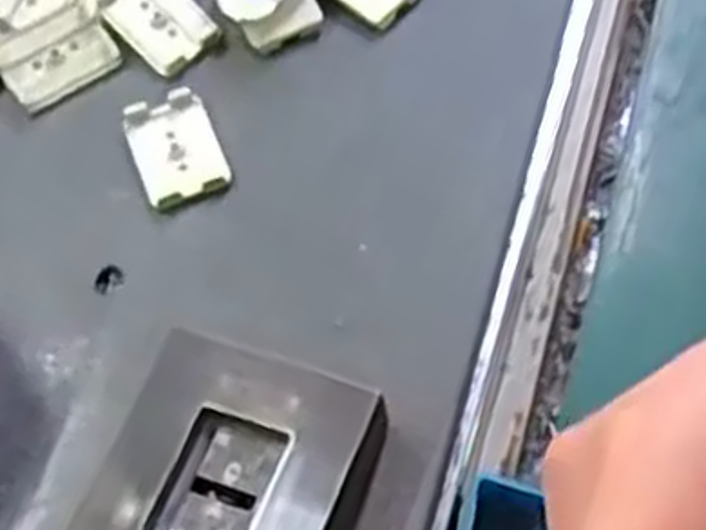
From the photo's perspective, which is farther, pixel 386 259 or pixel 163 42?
pixel 163 42

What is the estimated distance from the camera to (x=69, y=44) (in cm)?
45.0

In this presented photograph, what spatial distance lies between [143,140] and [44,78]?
0.142ft

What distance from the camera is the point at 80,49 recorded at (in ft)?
1.476

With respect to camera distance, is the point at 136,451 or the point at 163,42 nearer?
the point at 136,451

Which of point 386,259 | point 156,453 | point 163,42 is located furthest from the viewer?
point 163,42

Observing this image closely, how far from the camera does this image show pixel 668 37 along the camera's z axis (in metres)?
0.478

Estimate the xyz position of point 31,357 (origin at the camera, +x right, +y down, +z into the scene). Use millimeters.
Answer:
(-98, 28, 408)

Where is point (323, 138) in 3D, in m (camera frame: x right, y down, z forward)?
(-0.010, -0.043, 0.433)

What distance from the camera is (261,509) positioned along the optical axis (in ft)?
1.162

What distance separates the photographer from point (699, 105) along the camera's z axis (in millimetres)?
463

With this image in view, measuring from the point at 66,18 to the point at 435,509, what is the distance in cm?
21.1

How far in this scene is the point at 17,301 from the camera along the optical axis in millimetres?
417

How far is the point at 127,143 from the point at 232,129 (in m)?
0.035

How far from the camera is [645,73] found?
478 mm

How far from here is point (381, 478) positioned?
1.234 ft

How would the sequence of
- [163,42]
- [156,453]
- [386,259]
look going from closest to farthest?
[156,453]
[386,259]
[163,42]

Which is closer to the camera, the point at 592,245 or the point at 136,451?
the point at 136,451

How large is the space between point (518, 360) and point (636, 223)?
0.229 feet

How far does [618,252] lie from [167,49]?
172 millimetres

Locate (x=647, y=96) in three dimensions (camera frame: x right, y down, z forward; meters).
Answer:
(0.109, -0.063, 0.467)

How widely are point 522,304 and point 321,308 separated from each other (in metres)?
0.070

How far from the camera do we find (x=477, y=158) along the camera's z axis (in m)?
0.423
